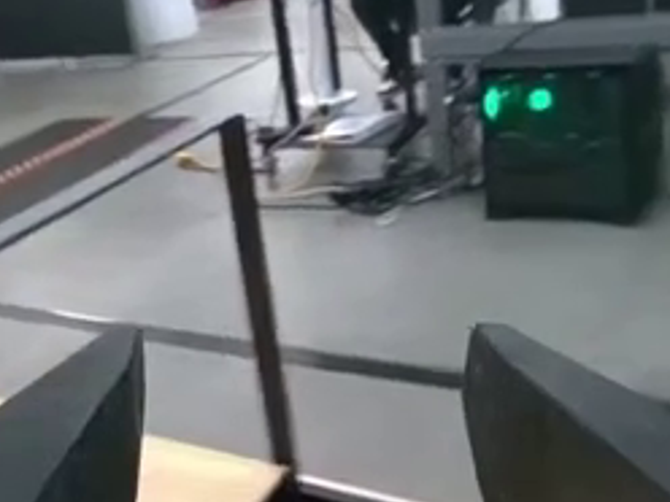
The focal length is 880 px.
Question: Is the surface at <341, 141> in excess of 580 cm from the lens?
Answer: Nope.

Question: Is the surface at <622, 317> in excess of 130 cm from the lens?
Answer: Yep.

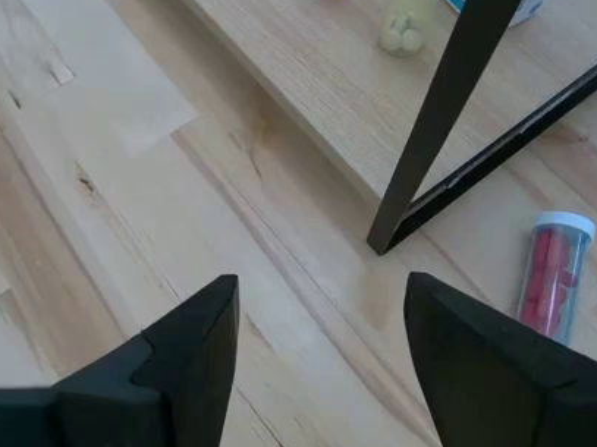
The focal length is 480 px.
Question: Is the surface at <314, 245> in excess of 11 cm from the lens?
Answer: Yep.

Question: Is the surface at <429, 41> in excess of 10 cm from the lens?
Answer: Yep.

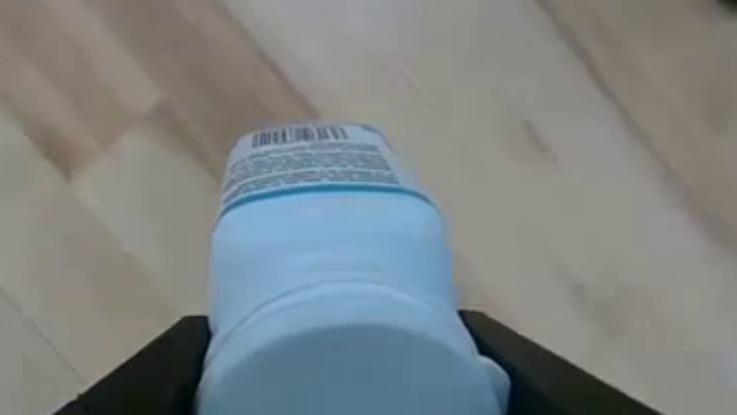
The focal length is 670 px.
Question: Is the surface at <467, 261> in excess of 40 cm from the lens?
Answer: Nope.

Question: Is the surface at <523, 294> in excess of 47 cm from the lens?
Answer: Nope.

